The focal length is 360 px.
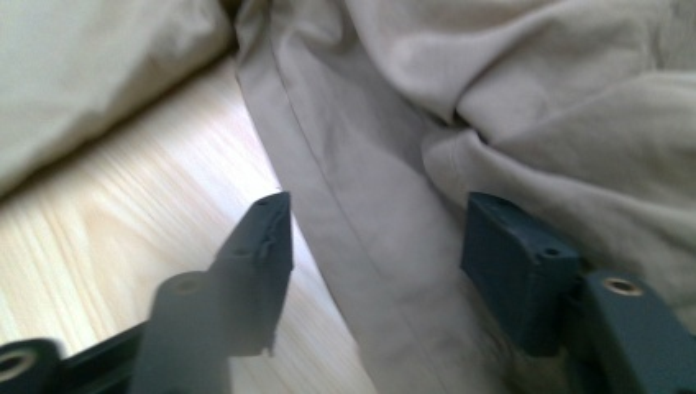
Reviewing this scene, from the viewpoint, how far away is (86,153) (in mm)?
164

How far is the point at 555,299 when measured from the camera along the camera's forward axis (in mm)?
70

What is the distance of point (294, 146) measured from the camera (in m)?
0.148

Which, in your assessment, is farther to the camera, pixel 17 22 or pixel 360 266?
pixel 17 22

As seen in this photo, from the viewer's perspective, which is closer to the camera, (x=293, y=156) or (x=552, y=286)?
(x=552, y=286)

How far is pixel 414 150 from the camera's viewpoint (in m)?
0.139

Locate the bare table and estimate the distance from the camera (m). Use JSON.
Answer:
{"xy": [123, 229], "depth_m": 0.144}

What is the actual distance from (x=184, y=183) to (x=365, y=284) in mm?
92

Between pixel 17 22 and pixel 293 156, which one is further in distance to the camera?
pixel 17 22

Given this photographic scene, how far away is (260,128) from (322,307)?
8.6 cm

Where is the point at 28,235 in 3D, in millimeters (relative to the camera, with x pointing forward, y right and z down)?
(145, -131, 16)

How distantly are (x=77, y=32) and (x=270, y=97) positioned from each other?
0.427ft

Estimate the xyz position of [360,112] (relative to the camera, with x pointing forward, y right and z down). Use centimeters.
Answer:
(15.3, 0.6, -3.6)

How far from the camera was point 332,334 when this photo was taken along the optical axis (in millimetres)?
105

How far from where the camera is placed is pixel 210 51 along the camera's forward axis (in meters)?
0.179

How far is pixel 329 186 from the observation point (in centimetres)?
13.6

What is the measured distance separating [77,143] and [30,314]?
0.077 m

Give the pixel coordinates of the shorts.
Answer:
[532, 105]

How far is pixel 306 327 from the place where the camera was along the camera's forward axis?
0.119 metres
